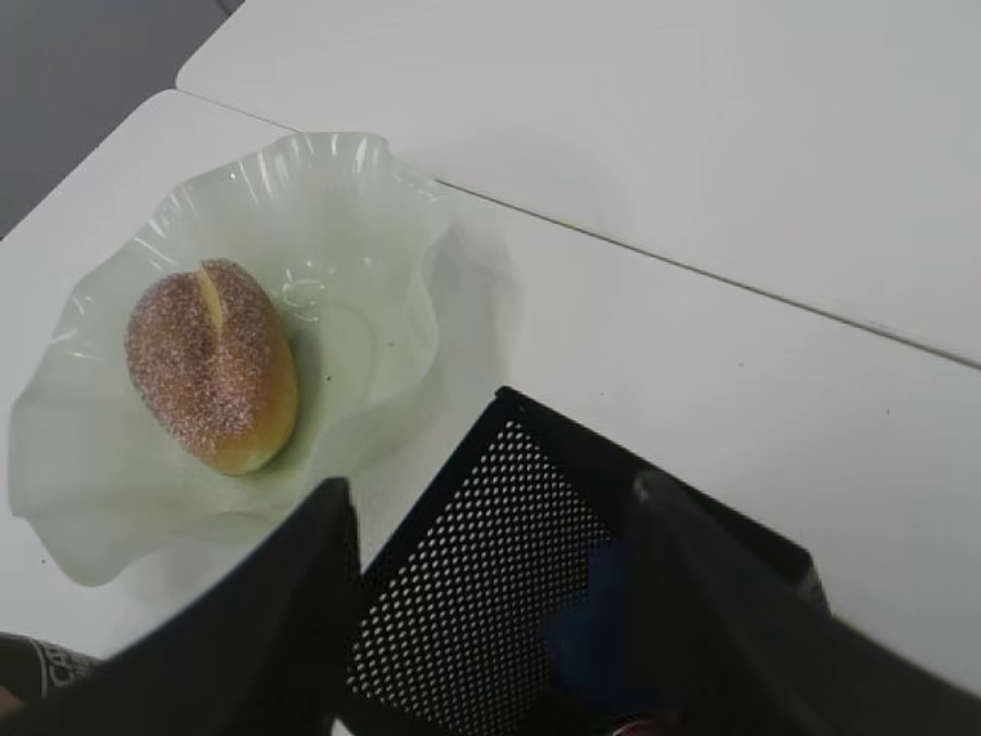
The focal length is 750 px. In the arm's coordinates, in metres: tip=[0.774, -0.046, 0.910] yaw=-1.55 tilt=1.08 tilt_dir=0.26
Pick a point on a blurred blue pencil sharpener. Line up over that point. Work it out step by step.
Blurred blue pencil sharpener: pixel (606, 615)
Spot straight below the gripper: (660, 660)
Offset right in the image ~ -0.008 m
Offset up in the image ~ 0.007 m
Image right, in the arm's axes = (cos(yaw), sin(yaw)) = (cos(-1.55), sin(-1.55)) = (0.021, -1.000)
Image up, in the arm's axes = (-sin(yaw), cos(yaw)) = (1.000, 0.021)
Move = offset right * image right + offset up * image up = -0.008 * (0.021, -1.000) + 0.007 * (1.000, 0.021) = (0.007, 0.008) m
Target = tip + move = (0.774, -0.046) + (0.007, 0.008) = (0.781, -0.038) m
Length of the move = sqrt(0.007**2 + 0.008**2) = 0.011 m
Lined up to begin with (within 0.02 m)? 0.011 < 0.02, so yes
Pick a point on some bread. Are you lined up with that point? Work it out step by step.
Bread: pixel (212, 364)
Spot straight below the gripper: (660, 660)
Offset right in the image ~ -0.156 m
Offset up in the image ~ 0.118 m
Image right, in the arm's axes = (cos(yaw), sin(yaw)) = (cos(-1.55), sin(-1.55)) = (0.021, -1.000)
Image up, in the arm's axes = (-sin(yaw), cos(yaw)) = (1.000, 0.021)
Move = offset right * image right + offset up * image up = -0.156 * (0.021, -1.000) + 0.118 * (1.000, 0.021) = (0.115, 0.158) m
Target = tip + move = (0.774, -0.046) + (0.115, 0.158) = (0.889, 0.112) m
Length of the move = sqrt(0.115**2 + 0.158**2) = 0.195 m
Lined up (within 0.02 m)? 0.195 >= 0.02, so no
